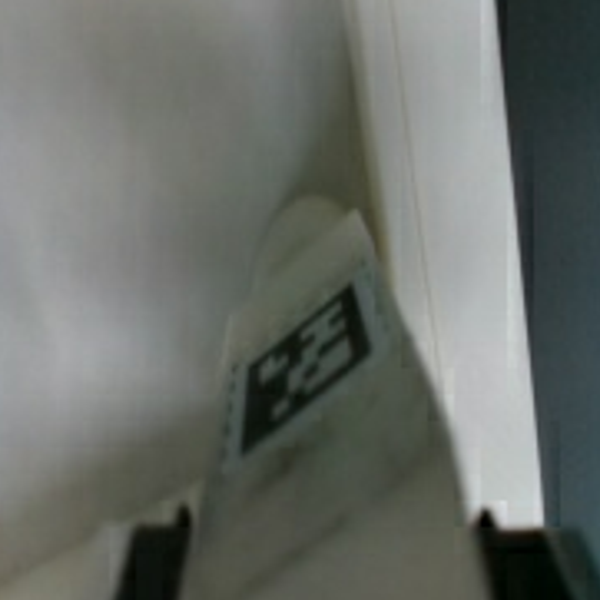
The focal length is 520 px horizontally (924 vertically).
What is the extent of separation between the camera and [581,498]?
0.539 feet

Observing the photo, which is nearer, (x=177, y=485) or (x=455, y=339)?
(x=455, y=339)

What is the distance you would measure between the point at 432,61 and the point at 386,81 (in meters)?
0.01

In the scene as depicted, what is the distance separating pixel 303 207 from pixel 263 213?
0.036 feet

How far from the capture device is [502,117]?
0.11 m

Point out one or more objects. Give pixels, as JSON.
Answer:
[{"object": "leg", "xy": [323, 382]}]

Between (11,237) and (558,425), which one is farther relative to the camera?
(558,425)

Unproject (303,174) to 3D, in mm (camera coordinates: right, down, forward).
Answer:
(1, -19, 141)

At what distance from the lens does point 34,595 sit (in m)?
0.15

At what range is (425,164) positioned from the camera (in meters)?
0.12

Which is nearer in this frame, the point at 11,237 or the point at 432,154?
the point at 432,154

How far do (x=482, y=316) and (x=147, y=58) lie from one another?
9.0cm

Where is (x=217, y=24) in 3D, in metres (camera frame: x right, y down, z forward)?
(-0.021, -0.039, 0.133)

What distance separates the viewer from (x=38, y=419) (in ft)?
0.49

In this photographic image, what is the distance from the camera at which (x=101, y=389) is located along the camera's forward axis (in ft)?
0.48

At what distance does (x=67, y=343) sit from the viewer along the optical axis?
0.14 metres

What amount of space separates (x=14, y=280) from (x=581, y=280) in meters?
0.16

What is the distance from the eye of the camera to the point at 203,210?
0.462 ft
